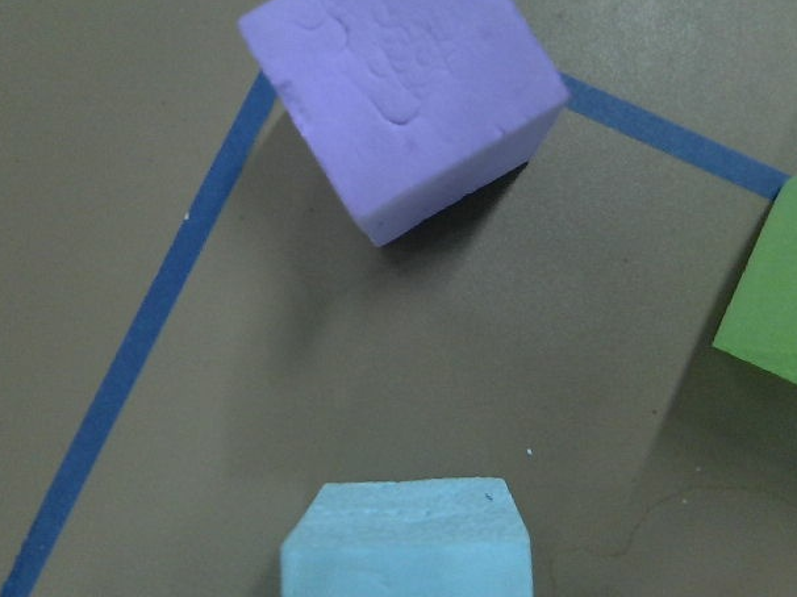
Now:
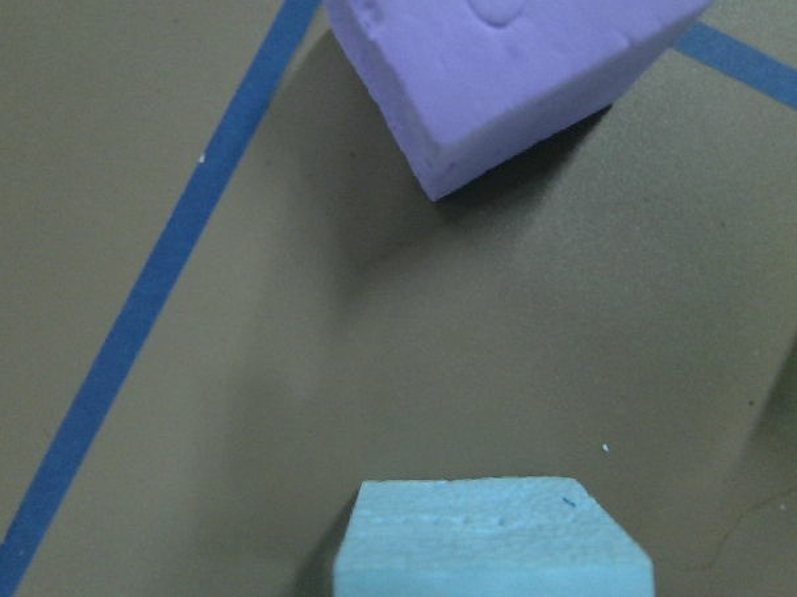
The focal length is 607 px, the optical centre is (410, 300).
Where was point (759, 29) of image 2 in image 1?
[653, 94]
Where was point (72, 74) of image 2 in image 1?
[80, 149]
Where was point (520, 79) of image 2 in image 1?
[418, 164]
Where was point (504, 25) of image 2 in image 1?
[405, 123]
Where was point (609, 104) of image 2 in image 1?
[524, 162]
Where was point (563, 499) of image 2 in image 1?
[485, 494]
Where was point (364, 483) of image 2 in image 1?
[325, 484]
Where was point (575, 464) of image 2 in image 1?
[504, 467]
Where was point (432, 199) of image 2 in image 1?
[376, 245]
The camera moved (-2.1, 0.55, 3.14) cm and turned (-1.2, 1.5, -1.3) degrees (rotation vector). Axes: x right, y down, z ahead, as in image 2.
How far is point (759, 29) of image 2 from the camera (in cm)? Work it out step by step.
Same point in image 1: (653, 94)
Lens distortion: small
Without the rotation = (653, 94) rotated by (1.2, -1.5, 1.3) degrees = (641, 87)
Shift in x = 641 - 759 = -118 px
Pixels from centre = 641 - 410 = 231 px
Depth = (focal length · move right - pixels from centre · move ahead) / shift = (607 · (-2.1) - 231 · 3.14) / (-118) = (-1274.7 - 725.34) / (-118) = -2000.04 / (-118) = 16.9 cm
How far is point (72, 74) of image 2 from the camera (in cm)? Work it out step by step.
Same point in image 1: (80, 149)
Lens distortion: small
Without the rotation = (80, 149) rotated by (1.2, -1.5, 1.3) degrees = (61, 125)
Shift in y = 125 - 74 = 51 px
Pixels from centre = 125 - 300 = -175 px
Depth = (focal length · move down - pixels from centre · move ahead) / shift = (607 · 0.55 - (-175) · 3.14) / 51 = (333.85 - (-549.5)) / 51 = 883.35 / 51 = 17.3 cm
